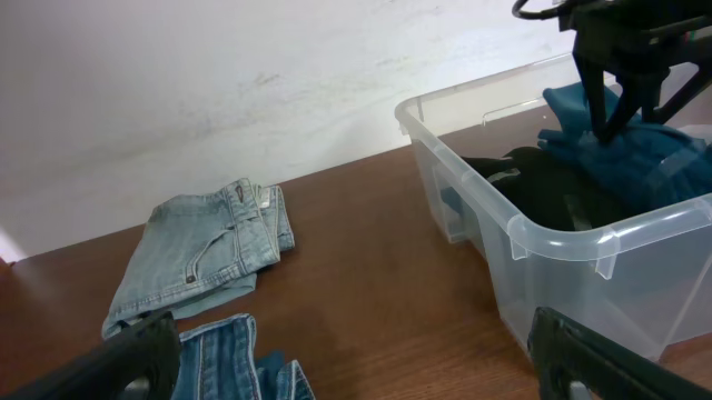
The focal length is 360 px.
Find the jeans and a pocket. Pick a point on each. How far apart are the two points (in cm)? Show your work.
Jeans: at (218, 233), depth ≈ 47.3 cm
Pocket: at (214, 257), depth ≈ 41.7 cm
Offset in the image plane ≈ 2.7 cm
Depth offset = 47.3 − 41.7 = 5.6 cm
Distance = √(offset in the image plane² + depth offset²) = √(2.7² + 5.6²) = 6.2 cm
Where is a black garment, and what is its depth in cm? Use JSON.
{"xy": [560, 198], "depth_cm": 29.4}
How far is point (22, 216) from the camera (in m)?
0.605
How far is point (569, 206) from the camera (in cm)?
28.1
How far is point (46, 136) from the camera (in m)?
0.554
